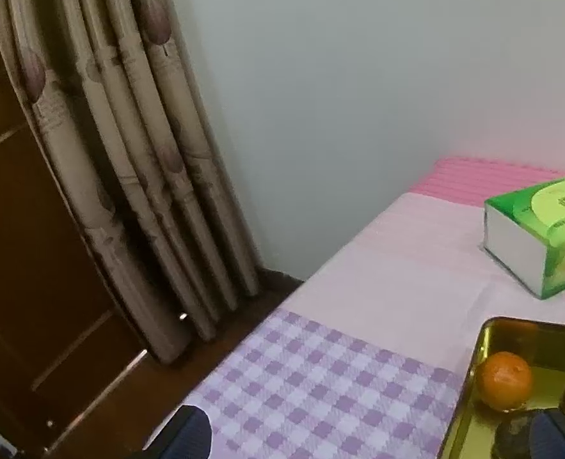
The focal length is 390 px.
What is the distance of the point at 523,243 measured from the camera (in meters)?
0.299

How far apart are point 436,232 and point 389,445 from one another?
264 mm

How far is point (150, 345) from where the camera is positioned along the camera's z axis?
3.485 ft

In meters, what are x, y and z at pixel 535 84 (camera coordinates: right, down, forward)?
(0.333, -0.220, 0.440)

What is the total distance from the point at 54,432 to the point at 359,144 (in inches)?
47.48

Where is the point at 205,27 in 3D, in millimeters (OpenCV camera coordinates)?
(-208, -492, 863)

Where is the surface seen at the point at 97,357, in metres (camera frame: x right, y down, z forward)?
(-0.599, 0.363, 1.096)

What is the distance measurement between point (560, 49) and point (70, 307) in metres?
1.251

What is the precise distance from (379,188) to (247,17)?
46.7 cm

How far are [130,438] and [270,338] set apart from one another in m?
0.851

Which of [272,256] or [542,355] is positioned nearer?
[542,355]

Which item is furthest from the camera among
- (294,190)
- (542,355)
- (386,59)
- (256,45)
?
(294,190)

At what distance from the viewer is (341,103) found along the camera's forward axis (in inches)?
28.14

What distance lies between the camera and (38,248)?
3.078ft

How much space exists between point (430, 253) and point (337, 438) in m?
0.226

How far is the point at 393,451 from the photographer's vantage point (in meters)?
0.223

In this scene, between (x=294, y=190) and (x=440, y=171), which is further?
(x=294, y=190)

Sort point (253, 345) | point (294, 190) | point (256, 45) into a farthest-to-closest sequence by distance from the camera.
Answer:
point (294, 190), point (256, 45), point (253, 345)

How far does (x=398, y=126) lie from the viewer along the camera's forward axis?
0.653 meters

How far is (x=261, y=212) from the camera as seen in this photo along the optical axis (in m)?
1.109

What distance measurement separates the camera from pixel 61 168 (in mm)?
812

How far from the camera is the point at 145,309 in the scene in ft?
3.324

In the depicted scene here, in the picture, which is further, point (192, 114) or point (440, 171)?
point (192, 114)
